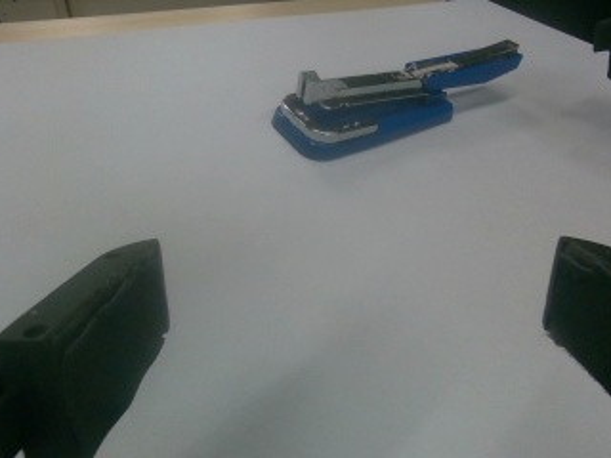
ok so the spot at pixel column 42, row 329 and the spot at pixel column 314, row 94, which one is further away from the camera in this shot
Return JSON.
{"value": "spot at pixel column 314, row 94"}
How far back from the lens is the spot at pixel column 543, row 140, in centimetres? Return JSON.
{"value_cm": 30.9}
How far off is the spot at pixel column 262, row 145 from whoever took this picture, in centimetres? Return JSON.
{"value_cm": 25.9}
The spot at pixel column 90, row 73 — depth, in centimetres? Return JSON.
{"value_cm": 29.5}
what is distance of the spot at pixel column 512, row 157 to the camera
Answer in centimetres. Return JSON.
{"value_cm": 28.6}
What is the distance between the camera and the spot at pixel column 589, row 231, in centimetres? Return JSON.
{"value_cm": 24.1}
